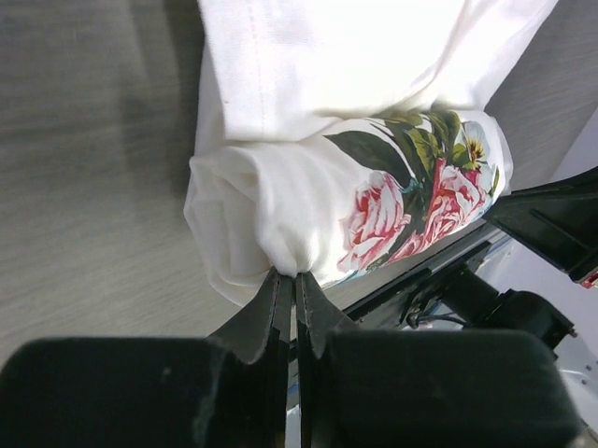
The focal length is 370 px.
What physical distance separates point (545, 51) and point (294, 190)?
12.34 inches

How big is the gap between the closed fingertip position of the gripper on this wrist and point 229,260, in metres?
0.027

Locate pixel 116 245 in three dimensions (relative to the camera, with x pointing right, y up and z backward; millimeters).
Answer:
(-81, -9, -161)

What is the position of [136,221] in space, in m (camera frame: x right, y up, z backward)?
(-0.071, 0.002, -0.160)

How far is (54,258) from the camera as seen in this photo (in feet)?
0.478

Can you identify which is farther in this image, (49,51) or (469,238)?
(469,238)

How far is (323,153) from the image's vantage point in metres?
0.155

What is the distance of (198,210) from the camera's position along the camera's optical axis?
0.156 meters

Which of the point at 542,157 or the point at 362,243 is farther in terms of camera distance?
the point at 542,157

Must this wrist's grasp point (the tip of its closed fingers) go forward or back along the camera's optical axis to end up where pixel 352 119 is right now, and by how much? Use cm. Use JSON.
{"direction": "forward", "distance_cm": 3.3}

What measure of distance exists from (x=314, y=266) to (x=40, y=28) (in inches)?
4.50

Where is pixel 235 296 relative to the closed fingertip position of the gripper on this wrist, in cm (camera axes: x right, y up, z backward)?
(-2.5, -1.3, -1.1)

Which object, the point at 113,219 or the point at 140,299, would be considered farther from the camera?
the point at 140,299

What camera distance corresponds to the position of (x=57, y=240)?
142 mm

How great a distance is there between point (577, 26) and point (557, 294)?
55.8cm

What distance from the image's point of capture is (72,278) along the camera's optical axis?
15.6 cm

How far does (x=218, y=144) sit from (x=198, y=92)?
0.021 m

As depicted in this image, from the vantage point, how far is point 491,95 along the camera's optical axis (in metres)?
0.302

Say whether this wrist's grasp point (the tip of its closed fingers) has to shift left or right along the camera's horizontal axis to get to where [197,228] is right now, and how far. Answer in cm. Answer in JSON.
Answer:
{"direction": "left", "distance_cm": 4.1}

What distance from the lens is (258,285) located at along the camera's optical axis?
14.9 centimetres

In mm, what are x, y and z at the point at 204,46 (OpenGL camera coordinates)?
(-35, 66, -134)

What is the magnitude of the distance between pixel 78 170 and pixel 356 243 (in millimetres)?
111

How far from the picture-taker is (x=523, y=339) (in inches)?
1.37

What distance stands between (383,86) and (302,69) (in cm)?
5.8

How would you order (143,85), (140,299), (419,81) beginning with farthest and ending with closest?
1. (419,81)
2. (140,299)
3. (143,85)

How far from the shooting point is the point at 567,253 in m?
0.271

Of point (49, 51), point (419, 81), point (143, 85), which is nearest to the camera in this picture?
point (49, 51)
